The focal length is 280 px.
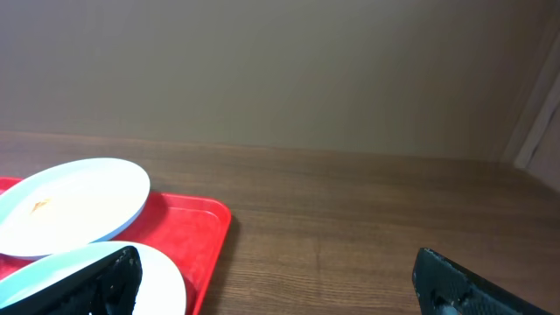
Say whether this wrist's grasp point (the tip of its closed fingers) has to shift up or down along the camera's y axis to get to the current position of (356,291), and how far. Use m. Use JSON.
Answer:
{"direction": "down", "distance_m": 0.111}

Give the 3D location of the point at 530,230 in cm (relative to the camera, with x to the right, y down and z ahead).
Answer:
(38.3, 11.2, 42.5)

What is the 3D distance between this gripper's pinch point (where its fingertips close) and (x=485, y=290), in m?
0.057

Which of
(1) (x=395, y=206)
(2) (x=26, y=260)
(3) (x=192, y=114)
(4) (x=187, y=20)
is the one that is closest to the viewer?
(2) (x=26, y=260)

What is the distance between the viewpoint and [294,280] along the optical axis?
31.3cm

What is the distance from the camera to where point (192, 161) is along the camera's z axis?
0.552 m

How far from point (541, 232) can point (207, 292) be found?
1.596 ft

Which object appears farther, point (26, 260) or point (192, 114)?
point (192, 114)

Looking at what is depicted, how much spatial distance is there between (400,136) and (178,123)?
0.482 meters

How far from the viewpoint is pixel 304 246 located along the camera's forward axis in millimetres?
363

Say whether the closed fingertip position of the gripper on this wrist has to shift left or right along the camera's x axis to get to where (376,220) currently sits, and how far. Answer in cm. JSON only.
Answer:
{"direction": "right", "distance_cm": 14.9}

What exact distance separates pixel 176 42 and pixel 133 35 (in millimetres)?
81

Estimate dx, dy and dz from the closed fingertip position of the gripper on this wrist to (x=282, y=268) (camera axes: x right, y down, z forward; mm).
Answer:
(6, 94, 233)

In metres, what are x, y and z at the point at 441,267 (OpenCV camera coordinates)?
(0.047, 0.031, 0.080)

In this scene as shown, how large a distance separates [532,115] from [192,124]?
0.717 meters

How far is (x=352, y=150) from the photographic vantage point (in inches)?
24.91

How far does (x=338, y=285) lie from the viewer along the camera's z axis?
311 millimetres

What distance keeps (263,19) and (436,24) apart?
1.044 feet

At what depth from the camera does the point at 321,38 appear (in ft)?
1.750

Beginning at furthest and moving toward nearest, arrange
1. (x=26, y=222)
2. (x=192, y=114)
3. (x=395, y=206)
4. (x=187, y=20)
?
1. (x=192, y=114)
2. (x=187, y=20)
3. (x=395, y=206)
4. (x=26, y=222)

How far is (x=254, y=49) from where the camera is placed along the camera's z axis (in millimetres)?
544

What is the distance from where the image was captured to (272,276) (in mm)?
316

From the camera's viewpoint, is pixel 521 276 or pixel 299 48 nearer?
pixel 521 276

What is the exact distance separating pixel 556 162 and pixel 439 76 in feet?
0.925

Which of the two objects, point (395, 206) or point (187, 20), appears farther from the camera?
point (187, 20)

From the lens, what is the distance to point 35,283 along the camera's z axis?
27.0 centimetres

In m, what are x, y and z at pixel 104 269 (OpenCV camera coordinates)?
(-0.046, 0.030, 0.075)
